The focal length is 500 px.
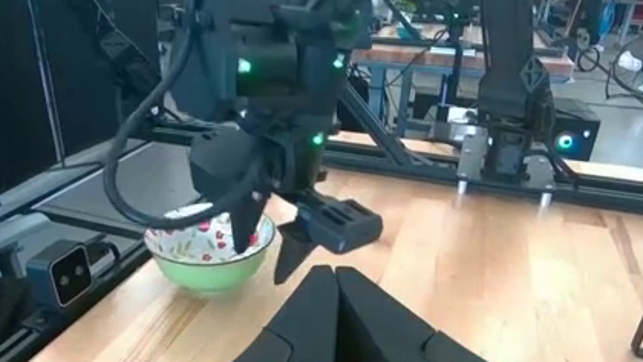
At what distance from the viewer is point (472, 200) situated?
0.77 meters

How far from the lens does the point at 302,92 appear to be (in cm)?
35.4

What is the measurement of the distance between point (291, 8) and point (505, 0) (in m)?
0.35

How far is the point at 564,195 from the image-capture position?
0.77m

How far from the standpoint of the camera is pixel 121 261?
52.6cm

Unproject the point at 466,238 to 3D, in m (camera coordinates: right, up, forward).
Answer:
(0.183, -0.074, 0.654)

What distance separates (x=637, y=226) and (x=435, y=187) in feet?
0.89

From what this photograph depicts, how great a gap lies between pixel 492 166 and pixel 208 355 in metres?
0.55

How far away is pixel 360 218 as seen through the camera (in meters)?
0.37

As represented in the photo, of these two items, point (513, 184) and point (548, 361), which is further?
point (513, 184)

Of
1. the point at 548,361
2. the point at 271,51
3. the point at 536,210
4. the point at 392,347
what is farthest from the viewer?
the point at 536,210

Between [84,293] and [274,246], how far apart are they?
219 millimetres

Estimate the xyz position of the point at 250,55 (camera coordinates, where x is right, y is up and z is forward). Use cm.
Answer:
(-4.3, 7.5, 30.8)

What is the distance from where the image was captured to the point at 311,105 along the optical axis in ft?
1.20

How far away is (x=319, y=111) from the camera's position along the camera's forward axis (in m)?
0.37

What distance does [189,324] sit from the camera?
17.27 inches

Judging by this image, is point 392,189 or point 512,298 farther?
point 392,189

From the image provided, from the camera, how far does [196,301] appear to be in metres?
0.48

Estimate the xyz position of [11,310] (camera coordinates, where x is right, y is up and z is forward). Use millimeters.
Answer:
(-469, -195, 714)

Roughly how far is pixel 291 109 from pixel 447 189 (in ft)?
1.64

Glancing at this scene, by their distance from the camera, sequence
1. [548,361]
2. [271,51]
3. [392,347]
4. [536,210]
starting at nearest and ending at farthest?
1. [392,347]
2. [271,51]
3. [548,361]
4. [536,210]

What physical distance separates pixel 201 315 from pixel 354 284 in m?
0.39
